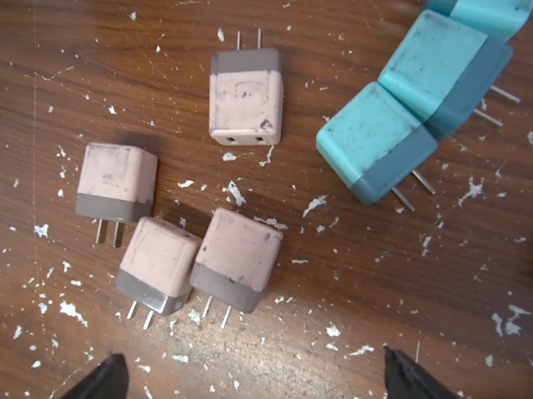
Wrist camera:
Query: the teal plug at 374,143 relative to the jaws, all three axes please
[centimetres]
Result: The end effector reaches the teal plug at 374,143 with its fingertips after moving 6.4 cm to the right, 5.9 cm up and 7.4 cm forward.
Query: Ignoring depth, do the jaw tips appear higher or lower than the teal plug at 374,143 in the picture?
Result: The jaw tips are lower in the picture.
